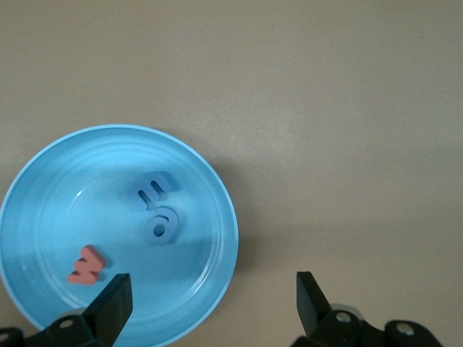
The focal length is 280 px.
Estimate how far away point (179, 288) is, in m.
0.259
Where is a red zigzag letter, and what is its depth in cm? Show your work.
Position in the image: (86, 264)
Edge pixels: (80, 283), (96, 250)
Apparent size = sqrt((96 - 80)**2 + (283 - 250)**2) = 37 px
Physical size ~ 3.2 cm
Depth = focal length * physical size / apparent size = 280 * 3.2 / 37 = 24.2 cm
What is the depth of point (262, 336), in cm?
27.5
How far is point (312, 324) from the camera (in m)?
0.119
